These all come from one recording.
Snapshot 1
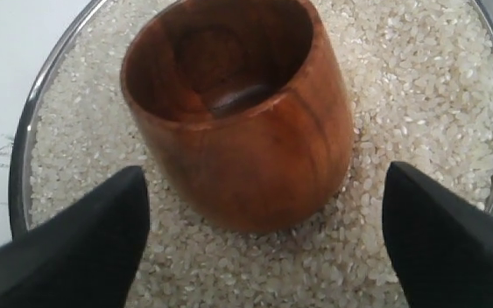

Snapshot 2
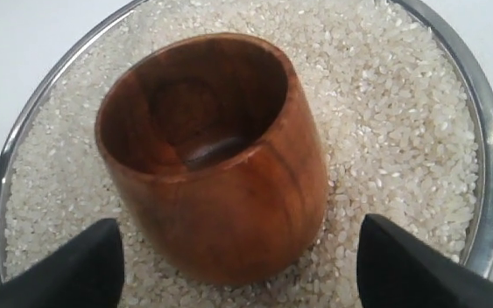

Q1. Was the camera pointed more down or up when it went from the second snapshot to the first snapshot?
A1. down

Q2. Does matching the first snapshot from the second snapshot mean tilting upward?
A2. no

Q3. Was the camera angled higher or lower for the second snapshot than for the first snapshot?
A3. higher

